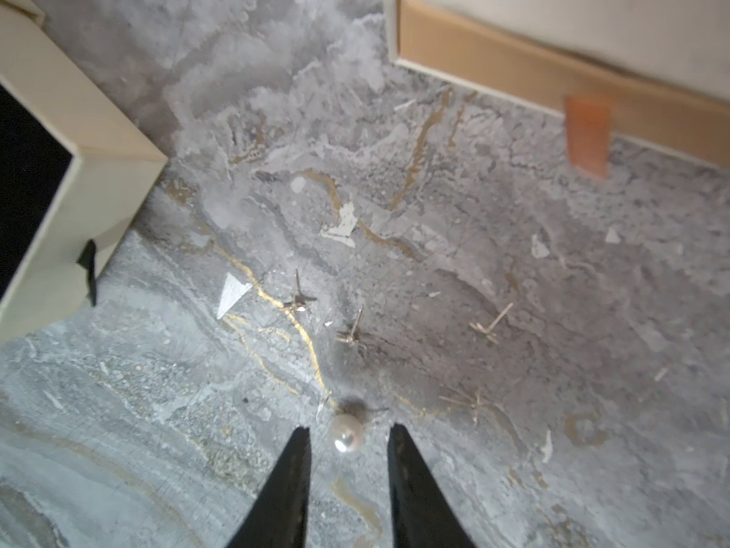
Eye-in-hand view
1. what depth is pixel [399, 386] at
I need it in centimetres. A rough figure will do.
12cm
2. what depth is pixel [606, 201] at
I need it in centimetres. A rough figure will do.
9cm
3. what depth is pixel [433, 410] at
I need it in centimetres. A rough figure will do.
12cm
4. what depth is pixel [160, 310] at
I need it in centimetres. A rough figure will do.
12cm
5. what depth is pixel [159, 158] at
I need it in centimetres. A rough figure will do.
10cm
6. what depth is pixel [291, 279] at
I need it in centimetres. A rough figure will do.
11cm
